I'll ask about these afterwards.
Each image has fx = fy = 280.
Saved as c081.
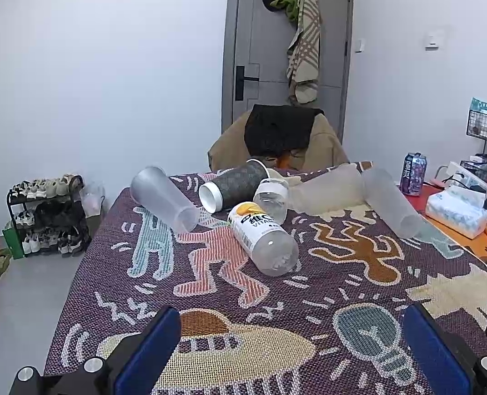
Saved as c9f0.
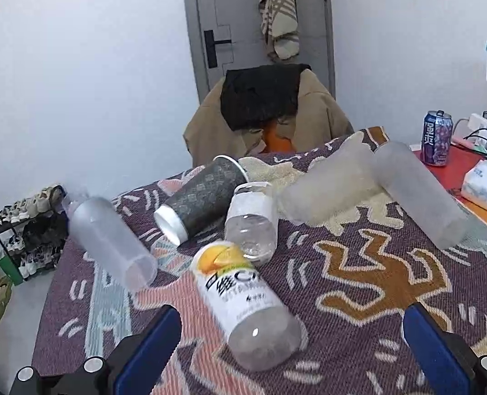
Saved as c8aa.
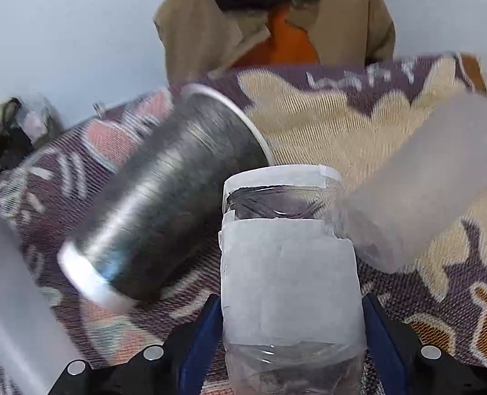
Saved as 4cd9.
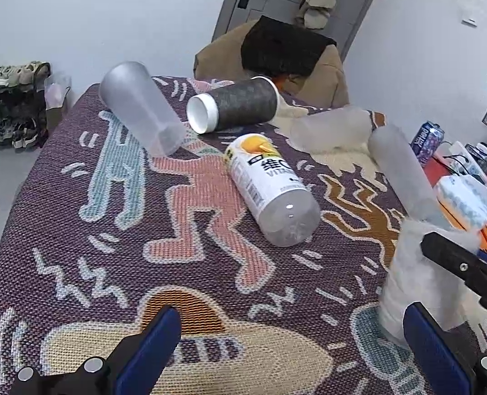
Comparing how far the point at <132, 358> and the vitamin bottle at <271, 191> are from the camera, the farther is the vitamin bottle at <271, 191>.
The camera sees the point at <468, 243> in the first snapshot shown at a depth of forty-three centimetres.
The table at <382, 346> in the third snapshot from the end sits twenty-one centimetres from the camera.
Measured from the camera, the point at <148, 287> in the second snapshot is thirty-four centimetres away.
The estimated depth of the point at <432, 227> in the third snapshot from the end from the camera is twenty-nine centimetres.
